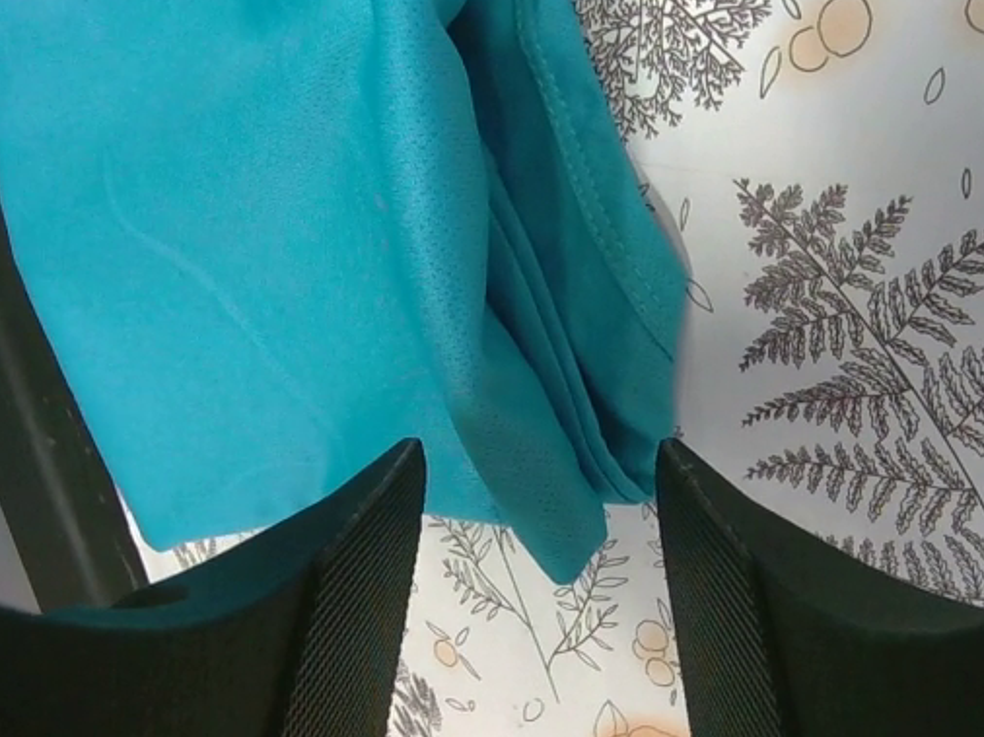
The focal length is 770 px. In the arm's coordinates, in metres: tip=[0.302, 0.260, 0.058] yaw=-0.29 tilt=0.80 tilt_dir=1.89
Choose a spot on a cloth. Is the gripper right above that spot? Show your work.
Cloth: pixel (325, 216)
Going straight down, the gripper lands at: (612, 409)
Offset right in the image ≈ -0.066 m
Offset up in the image ≈ 0.043 m
Image right, in the arm's axes = (cos(yaw), sin(yaw)) = (cos(-0.29), sin(-0.29)) = (0.958, -0.286)
Image up, in the arm's axes = (-sin(yaw), cos(yaw)) = (0.286, 0.958)
Move = offset right × image right + offset up × image up = -0.066 × (0.958, -0.286) + 0.043 × (0.286, 0.958) = (-0.051, 0.060) m
New position = tip + move = (0.302, 0.260) + (-0.051, 0.060) = (0.251, 0.320) m
Length of the move = √((-0.051)² + 0.060²) = 0.079 m
Lined up (within 0.02 m)? 0.079 ≥ 0.02, so no
